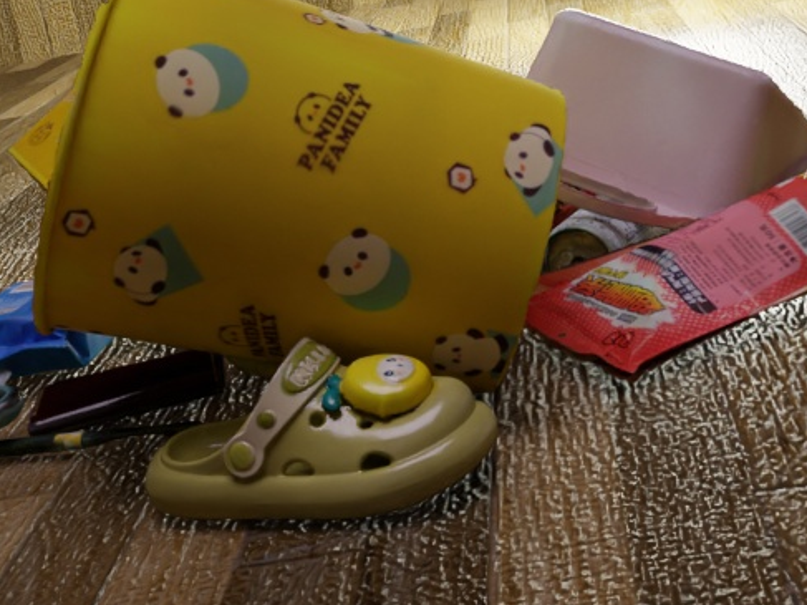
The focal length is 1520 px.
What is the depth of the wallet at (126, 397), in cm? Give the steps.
Edge pixels: (31, 415), (225, 366)
True span ~ 12.9 cm
Apparent span = sqrt((225 - 31)**2 + (415 - 366)**2) = 200 px
Distance from the camera = focal length * true span / apparent span = 1520 * 12.9 / 200 = 98.0 cm
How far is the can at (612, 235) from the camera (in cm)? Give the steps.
Edge pixels: (560, 206), (670, 231)
True span ~ 7.8 cm
Apparent span = sqrt((670 - 560)**2 + (231 - 206)**2) = 113 px
Distance from the camera = focal length * true span / apparent span = 1520 * 7.8 / 113 = 104.9 cm
